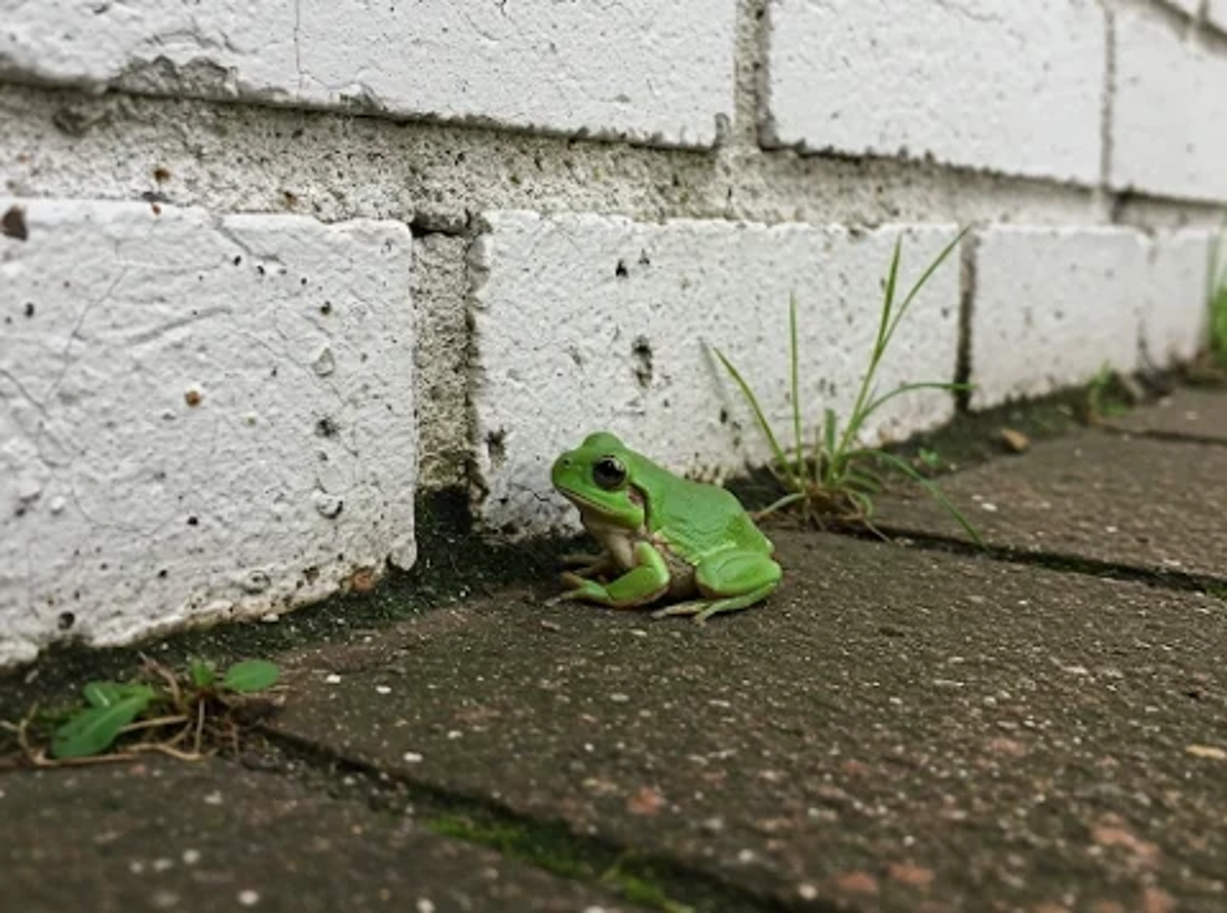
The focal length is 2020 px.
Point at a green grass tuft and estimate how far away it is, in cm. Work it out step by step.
Position in the image: (839, 438)
Edges: (816, 522), (901, 241)
Span in the image = √((901 − 816)² + (522 − 241)²) = 294 px
Physical span ≈ 8.0 cm
Depth = focal length × physical span ÷ span in the image = 2020 × 8.0 ÷ 294 = 55.0 cm
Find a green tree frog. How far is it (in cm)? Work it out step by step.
Position in the image: (660, 535)
Edges: (550, 474), (765, 597)
Span in the image = √((765 − 550)² + (597 − 474)²) = 248 px
Physical span ≈ 5.7 cm
Depth = focal length × physical span ÷ span in the image = 2020 × 5.7 ÷ 248 = 46.4 cm
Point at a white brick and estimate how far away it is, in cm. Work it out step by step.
Position in the image: (665, 326)
Edges: (476, 372), (957, 300)
Span in the image = √((957 − 476)² + (372 − 300)²) = 486 px
Physical span ≈ 12.2 cm
Depth = focal length × physical span ÷ span in the image = 2020 × 12.2 ÷ 486 = 50.7 cm
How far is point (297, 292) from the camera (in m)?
0.42
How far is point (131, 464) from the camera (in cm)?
39.7
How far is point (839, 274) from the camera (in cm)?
57.9
